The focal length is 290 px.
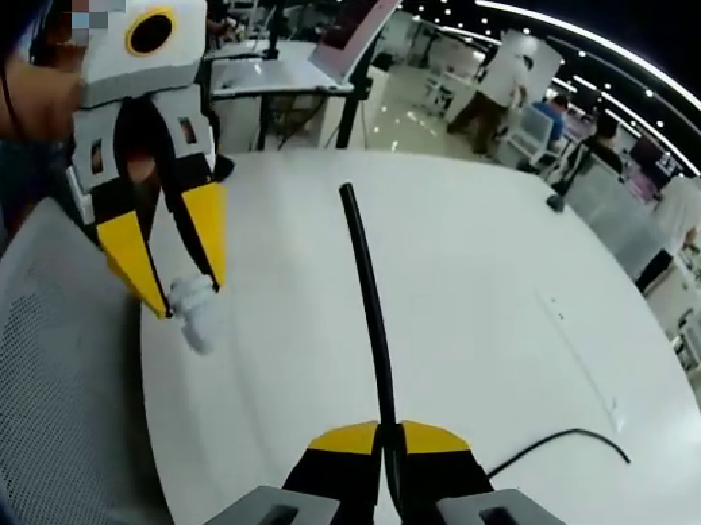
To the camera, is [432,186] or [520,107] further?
[520,107]

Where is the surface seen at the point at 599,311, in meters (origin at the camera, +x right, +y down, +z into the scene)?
(0.537, 0.095, 0.440)

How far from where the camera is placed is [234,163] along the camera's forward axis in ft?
1.511

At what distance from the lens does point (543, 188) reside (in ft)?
2.807

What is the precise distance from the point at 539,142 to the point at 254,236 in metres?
2.978

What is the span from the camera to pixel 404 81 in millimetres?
4417

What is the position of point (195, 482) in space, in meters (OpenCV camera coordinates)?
(-0.141, 0.181, 0.162)

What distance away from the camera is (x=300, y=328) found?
0.295 metres

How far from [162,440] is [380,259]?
1.121 ft

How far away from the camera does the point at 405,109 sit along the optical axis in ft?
12.303

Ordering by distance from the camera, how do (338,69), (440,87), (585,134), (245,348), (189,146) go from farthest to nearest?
(440,87) → (585,134) → (338,69) → (245,348) → (189,146)

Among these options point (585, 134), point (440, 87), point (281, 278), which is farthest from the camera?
point (440, 87)

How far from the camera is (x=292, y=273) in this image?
343mm

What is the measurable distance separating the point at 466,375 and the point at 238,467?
0.260 metres

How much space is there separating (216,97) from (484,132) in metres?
3.440

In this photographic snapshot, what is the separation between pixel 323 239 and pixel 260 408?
238 mm

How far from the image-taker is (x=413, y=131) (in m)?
3.119

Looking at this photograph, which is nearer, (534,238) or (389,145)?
(534,238)

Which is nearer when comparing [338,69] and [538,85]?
[338,69]

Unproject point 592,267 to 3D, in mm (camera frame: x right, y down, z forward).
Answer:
(637, 0, 559)

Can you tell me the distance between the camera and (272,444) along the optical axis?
206 millimetres

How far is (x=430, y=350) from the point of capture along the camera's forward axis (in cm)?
30.7

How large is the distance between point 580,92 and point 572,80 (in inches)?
85.32
